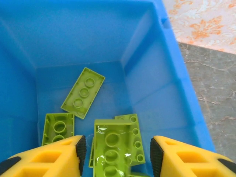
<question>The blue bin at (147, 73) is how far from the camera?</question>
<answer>Approximately 0.157 m.</answer>
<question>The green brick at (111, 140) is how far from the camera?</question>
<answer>Approximately 0.170 m.</answer>
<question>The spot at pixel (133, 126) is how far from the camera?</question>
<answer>Approximately 0.193 m.</answer>
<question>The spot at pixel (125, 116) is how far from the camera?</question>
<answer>Approximately 0.196 m.</answer>
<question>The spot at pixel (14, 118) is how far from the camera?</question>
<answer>Approximately 0.121 m.</answer>
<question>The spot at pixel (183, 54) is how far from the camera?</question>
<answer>Approximately 0.269 m.</answer>
